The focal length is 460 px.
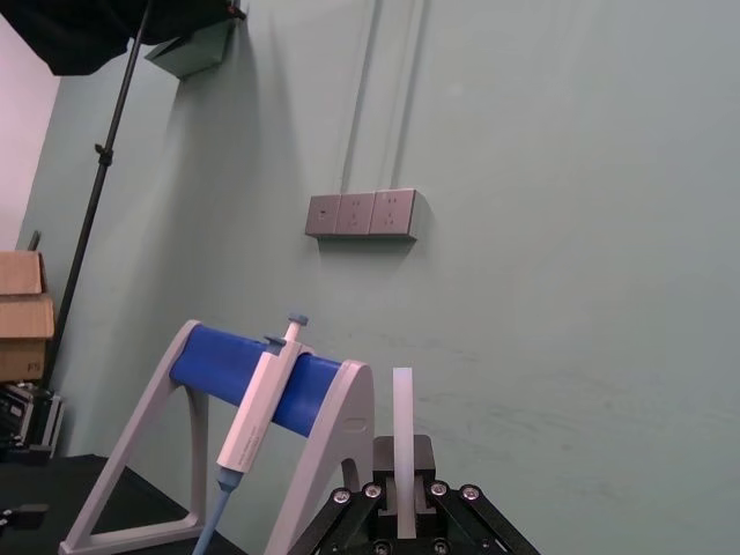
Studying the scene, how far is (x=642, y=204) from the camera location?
2.109 feet

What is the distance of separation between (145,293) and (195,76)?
2.393 ft

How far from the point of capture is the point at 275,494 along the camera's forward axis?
92.0 centimetres

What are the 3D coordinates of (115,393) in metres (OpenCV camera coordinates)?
(-0.802, 0.337, 1.397)

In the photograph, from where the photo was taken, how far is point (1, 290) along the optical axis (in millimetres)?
1544

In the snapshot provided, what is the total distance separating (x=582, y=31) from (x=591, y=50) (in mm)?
42

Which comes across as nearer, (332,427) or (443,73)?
(332,427)

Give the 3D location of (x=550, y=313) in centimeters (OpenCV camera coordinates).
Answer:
(26.6, 4.4, 68.5)

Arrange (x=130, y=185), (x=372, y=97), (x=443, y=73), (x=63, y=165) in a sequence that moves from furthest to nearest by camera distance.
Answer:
(x=63, y=165) > (x=130, y=185) > (x=372, y=97) > (x=443, y=73)

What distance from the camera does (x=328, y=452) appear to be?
0.36 m

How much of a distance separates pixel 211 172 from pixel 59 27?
1.513ft

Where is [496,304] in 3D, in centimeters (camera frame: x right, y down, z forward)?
(19.7, 3.2, 73.8)

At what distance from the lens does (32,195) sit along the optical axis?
7.355 ft

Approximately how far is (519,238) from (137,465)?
117.2cm

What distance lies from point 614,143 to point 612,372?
1.119ft

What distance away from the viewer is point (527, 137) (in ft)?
2.51

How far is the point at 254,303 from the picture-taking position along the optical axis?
1.09 m

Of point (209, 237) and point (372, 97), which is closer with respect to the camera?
point (372, 97)

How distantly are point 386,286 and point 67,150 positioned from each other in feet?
6.49

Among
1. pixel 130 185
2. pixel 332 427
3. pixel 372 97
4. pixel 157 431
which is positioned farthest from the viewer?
pixel 130 185

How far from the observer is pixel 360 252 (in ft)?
3.04

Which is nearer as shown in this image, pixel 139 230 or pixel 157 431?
pixel 157 431

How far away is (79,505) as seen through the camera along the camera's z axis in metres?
0.60
